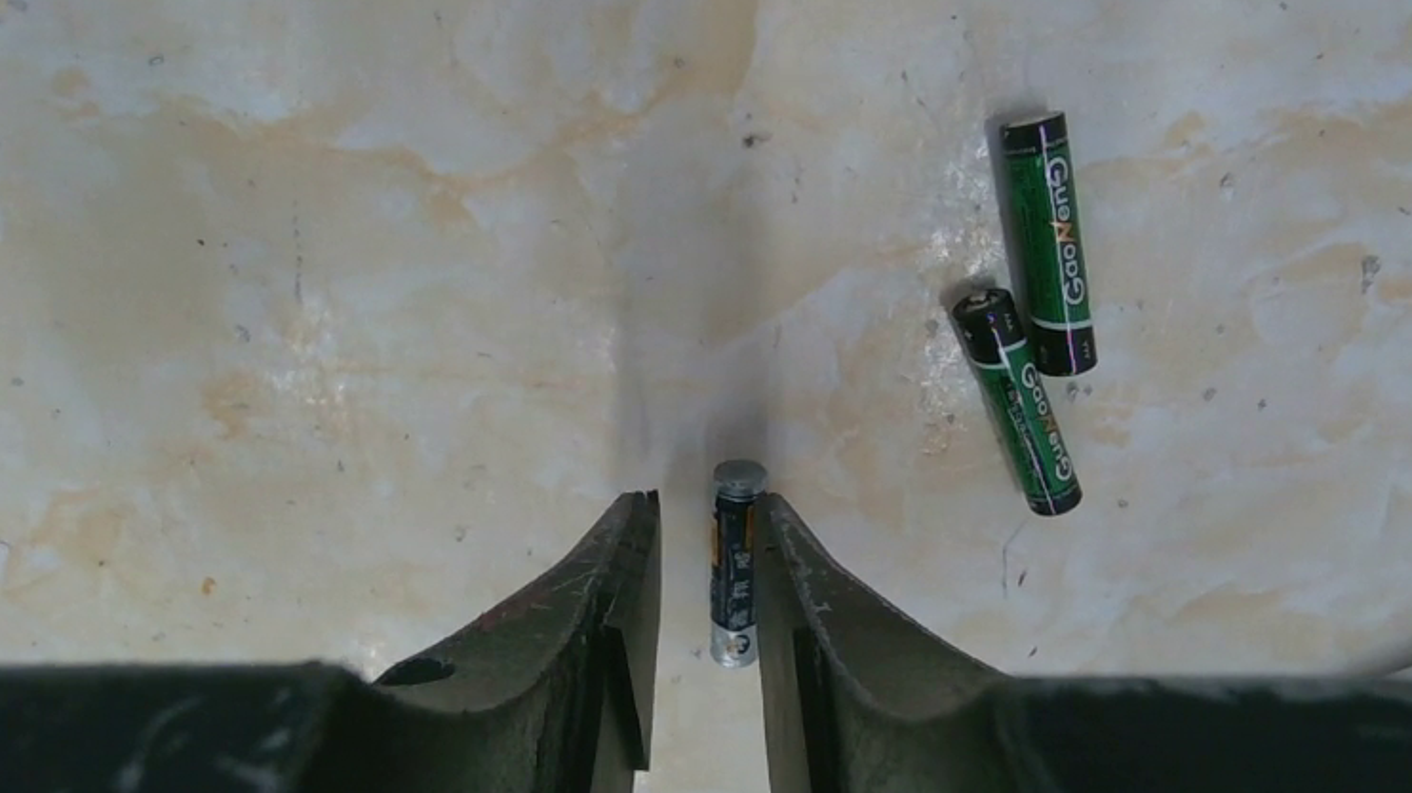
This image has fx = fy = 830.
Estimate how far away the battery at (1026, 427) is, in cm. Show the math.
Real size ≈ 4.3 cm
Opposite edges: (977, 291), (1057, 513)
Size in pixels = sqrt((1057 - 977)^2 + (513 - 291)^2) = 236 px
Depth = focal length * real size / size in pixels = 830 * 4.3 / 236 = 15.1 cm
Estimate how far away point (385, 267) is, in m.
0.15
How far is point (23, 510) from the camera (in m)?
0.17
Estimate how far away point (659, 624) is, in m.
0.17
